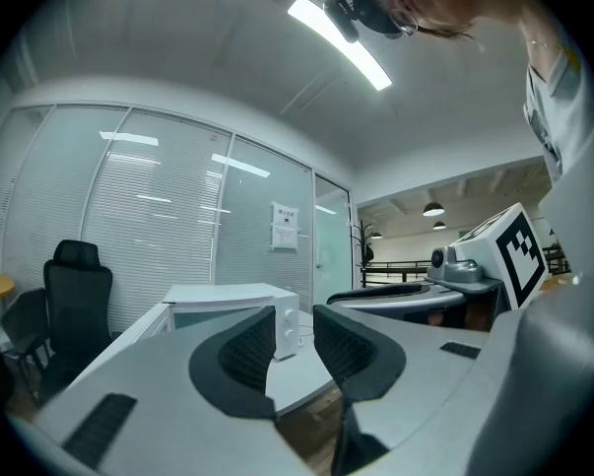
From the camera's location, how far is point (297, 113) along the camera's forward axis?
5.995 feet

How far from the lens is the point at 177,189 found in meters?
0.92

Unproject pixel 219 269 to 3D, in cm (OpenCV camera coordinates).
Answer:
(-61.3, 25.2, 108.0)

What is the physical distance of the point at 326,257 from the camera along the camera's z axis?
74.41 inches

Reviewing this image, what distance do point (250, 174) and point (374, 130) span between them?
2.60m

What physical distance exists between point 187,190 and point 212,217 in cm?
29.3

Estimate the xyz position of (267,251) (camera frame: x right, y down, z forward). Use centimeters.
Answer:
(-27.5, 13.0, 136.5)

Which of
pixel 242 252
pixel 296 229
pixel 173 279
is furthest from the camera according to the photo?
pixel 296 229

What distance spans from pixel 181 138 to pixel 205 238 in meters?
0.92

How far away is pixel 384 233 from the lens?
13.539 ft

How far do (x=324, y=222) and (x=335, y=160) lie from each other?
3.821ft

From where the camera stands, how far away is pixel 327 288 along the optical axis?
1.86 m

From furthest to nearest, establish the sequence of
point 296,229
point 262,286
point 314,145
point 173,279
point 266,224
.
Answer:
point 314,145 → point 296,229 → point 266,224 → point 173,279 → point 262,286

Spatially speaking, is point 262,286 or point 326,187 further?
point 326,187

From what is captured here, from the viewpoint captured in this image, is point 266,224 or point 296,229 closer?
point 266,224

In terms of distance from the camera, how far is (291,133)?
67.84 inches

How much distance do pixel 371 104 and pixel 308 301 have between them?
3.01 metres

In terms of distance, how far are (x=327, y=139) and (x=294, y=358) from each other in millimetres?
2808

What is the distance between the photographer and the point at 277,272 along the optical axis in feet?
4.62

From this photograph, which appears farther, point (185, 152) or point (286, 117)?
point (286, 117)

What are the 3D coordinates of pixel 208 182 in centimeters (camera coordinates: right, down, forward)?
(-73.7, -45.8, 107.9)

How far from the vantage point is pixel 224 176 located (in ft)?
3.82

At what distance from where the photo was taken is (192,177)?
3.275 feet
